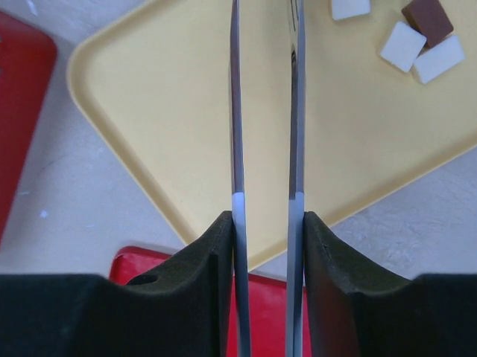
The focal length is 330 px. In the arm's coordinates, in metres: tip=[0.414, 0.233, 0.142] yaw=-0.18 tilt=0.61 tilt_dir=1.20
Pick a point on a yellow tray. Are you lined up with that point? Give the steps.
Yellow tray: at (390, 126)
Going straight down, the gripper lands at: (250, 157)
Gap right in the picture ~ 0.119 m
Gap up in the picture ~ 0.025 m
Picture right, in the arm's axes = (cos(yaw), sin(yaw)) = (cos(-0.18), sin(-0.18)) = (0.984, -0.179)
Picture up, in the arm's axes = (-sin(yaw), cos(yaw)) = (0.179, 0.984)
Move = gap right * picture right + gap up * picture up = 0.119 * (0.984, -0.179) + 0.025 * (0.179, 0.984) = (0.122, 0.003) m
Goal = tip + move = (0.414, 0.233) + (0.122, 0.003) = (0.536, 0.236) m
Distance to move = sqrt(0.122**2 + 0.003**2) = 0.122 m
Lined up (within 0.02 m)? 0.122 >= 0.02, so no
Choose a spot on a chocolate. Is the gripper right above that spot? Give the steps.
Chocolate: at (419, 16)
Going straight down, the gripper lands at: (250, 157)
Gap right in the picture ~ 0.122 m
Gap up in the picture ~ 0.106 m
Picture right, in the arm's axes = (cos(yaw), sin(yaw)) = (cos(-0.18), sin(-0.18)) = (0.984, -0.179)
Picture up, in the arm's axes = (-sin(yaw), cos(yaw)) = (0.179, 0.984)
Move = gap right * picture right + gap up * picture up = 0.122 * (0.984, -0.179) + 0.106 * (0.179, 0.984) = (0.139, 0.082) m
Goal = tip + move = (0.414, 0.233) + (0.139, 0.082) = (0.553, 0.315) m
Distance to move = sqrt(0.139**2 + 0.082**2) = 0.161 m
Lined up (within 0.02 m)? 0.161 >= 0.02, so no
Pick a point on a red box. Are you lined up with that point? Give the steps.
Red box: at (21, 48)
Going straight down, the gripper lands at: (250, 157)
Gap right in the picture ~ -0.137 m
Gap up in the picture ~ 0.080 m
Picture right, in the arm's axes = (cos(yaw), sin(yaw)) = (cos(-0.18), sin(-0.18)) = (0.984, -0.179)
Picture up, in the arm's axes = (-sin(yaw), cos(yaw)) = (0.179, 0.984)
Move = gap right * picture right + gap up * picture up = -0.137 * (0.984, -0.179) + 0.080 * (0.179, 0.984) = (-0.120, 0.103) m
Goal = tip + move = (0.414, 0.233) + (-0.120, 0.103) = (0.294, 0.336) m
Distance to move = sqrt((-0.120)**2 + 0.103**2) = 0.158 m
Lined up (within 0.02 m)? 0.158 >= 0.02, so no
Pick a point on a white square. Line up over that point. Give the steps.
White square: at (404, 46)
Going straight down, the gripper lands at: (250, 157)
Gap right in the picture ~ 0.113 m
Gap up in the picture ~ 0.086 m
Picture right, in the arm's axes = (cos(yaw), sin(yaw)) = (cos(-0.18), sin(-0.18)) = (0.984, -0.179)
Picture up, in the arm's axes = (-sin(yaw), cos(yaw)) = (0.179, 0.984)
Move = gap right * picture right + gap up * picture up = 0.113 * (0.984, -0.179) + 0.086 * (0.179, 0.984) = (0.127, 0.064) m
Goal = tip + move = (0.414, 0.233) + (0.127, 0.064) = (0.541, 0.297) m
Distance to move = sqrt(0.127**2 + 0.064**2) = 0.142 m
Lined up already (within 0.02 m)? 0.142 >= 0.02, so no
